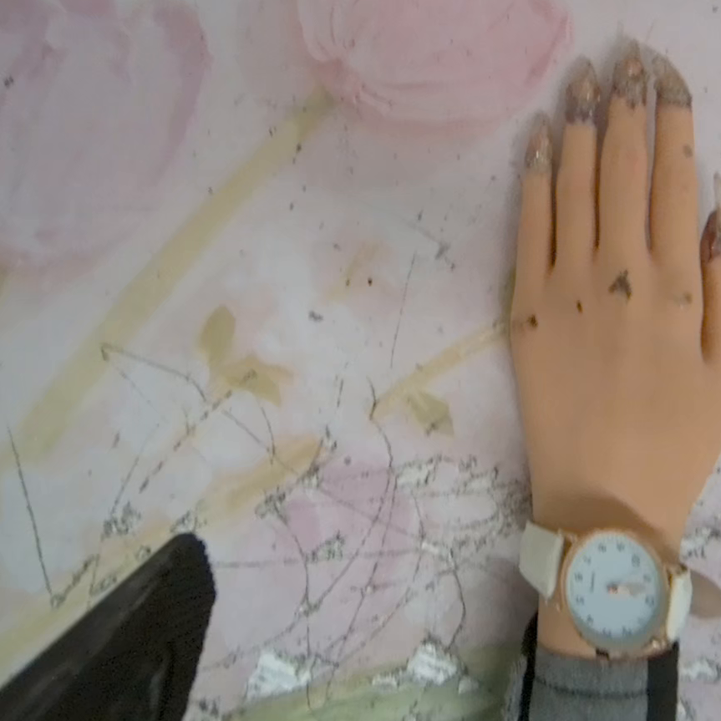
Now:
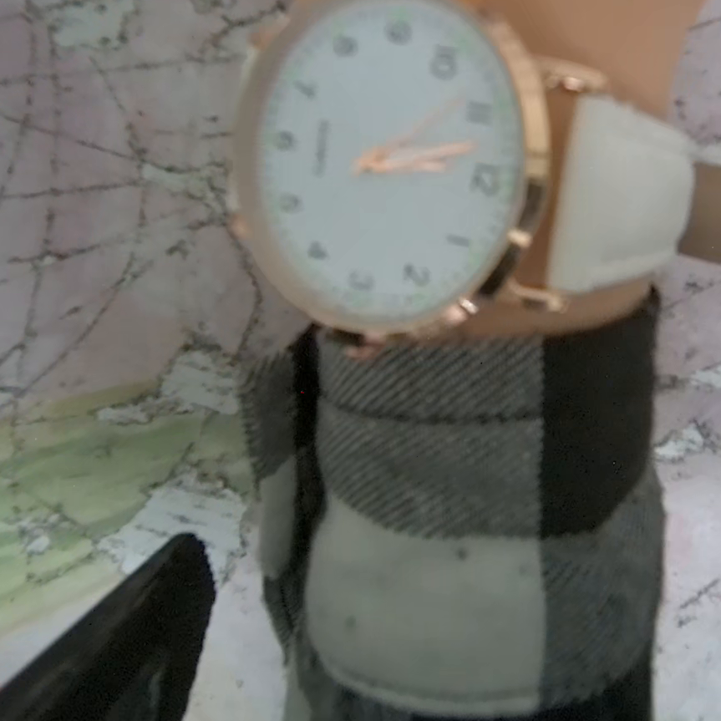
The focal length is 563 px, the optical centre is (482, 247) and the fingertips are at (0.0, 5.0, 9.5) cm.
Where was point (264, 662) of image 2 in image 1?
out of view
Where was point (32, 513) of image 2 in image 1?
out of view
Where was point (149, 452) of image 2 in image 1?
[393, 706]
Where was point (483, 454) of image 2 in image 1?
[625, 712]
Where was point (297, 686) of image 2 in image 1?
out of view
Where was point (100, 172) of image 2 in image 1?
[403, 544]
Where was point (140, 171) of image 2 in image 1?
[421, 544]
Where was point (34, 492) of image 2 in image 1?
out of view
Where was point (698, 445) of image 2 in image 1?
[683, 716]
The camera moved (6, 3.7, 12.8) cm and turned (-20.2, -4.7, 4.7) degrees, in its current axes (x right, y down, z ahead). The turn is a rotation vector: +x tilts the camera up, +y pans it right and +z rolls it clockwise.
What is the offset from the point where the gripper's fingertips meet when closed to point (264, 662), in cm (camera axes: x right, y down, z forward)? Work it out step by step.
Same point in image 1: out of view, so can't triangulate
Depth: about 11.9 cm
Right of the camera: about -4.6 cm
Down from the camera: about 8.2 cm
Offset = (right, down, depth) - fingertips = (-4.6, 8.2, 11.9) - (0.0, 5.0, 9.5) = (-4.6, 3.2, 2.4) cm
Is that point where the fingertips would close? no
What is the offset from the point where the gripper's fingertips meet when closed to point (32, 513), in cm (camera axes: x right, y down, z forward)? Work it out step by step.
Same point in image 1: out of view, so can't triangulate
Depth: about 10.7 cm
Right of the camera: about -8.6 cm
Down from the camera: about 4.7 cm
Offset = (right, down, depth) - fingertips = (-8.6, 4.7, 10.7) - (0.0, 5.0, 9.5) = (-8.6, -0.3, 1.2) cm
Is that point where the fingertips would close? no
